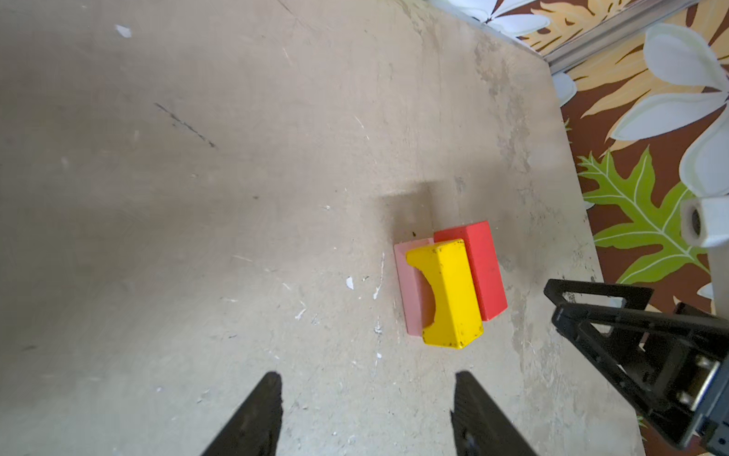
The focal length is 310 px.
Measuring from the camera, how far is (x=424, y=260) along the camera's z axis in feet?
0.640

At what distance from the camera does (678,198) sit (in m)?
0.469

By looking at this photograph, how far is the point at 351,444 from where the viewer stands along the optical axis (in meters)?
0.180

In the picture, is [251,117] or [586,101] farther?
[586,101]

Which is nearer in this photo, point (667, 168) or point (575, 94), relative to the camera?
point (667, 168)

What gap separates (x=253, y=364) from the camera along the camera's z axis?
15.5 centimetres

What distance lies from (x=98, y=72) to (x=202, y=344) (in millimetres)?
120

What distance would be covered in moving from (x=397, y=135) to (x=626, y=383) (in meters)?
0.209

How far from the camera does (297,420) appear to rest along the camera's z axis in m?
0.164

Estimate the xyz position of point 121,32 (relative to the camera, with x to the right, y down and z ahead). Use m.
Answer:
(-0.112, -0.084, 0.141)

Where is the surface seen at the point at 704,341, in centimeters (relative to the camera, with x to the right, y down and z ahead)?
(17.9, 5.5, 16.2)

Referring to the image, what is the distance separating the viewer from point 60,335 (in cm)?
11.6

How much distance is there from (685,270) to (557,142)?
0.892 feet

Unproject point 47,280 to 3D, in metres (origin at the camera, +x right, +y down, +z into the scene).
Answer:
(-0.116, 0.018, 0.116)

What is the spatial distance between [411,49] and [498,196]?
0.166 metres

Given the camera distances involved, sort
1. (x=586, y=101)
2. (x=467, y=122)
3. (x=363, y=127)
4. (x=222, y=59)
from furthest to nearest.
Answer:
(x=586, y=101) → (x=467, y=122) → (x=363, y=127) → (x=222, y=59)

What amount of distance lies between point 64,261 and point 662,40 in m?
0.728

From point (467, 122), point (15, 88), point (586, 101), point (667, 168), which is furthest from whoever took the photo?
point (586, 101)

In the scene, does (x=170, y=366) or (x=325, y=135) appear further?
(x=325, y=135)

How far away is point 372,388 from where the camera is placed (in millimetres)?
195

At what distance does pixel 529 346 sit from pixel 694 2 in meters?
0.528

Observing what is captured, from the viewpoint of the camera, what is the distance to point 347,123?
0.710 ft

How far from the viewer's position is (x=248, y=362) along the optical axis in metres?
0.154
